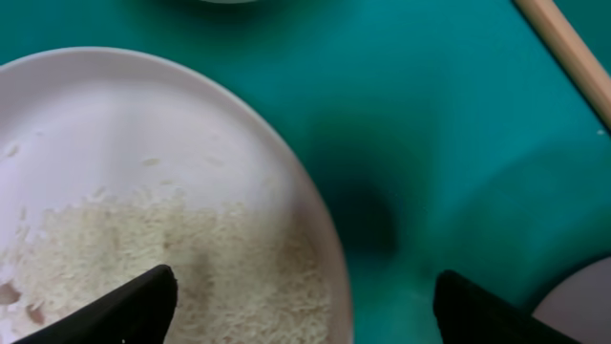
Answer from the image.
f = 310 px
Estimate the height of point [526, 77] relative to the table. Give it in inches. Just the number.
0.0
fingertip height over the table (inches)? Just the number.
1.2
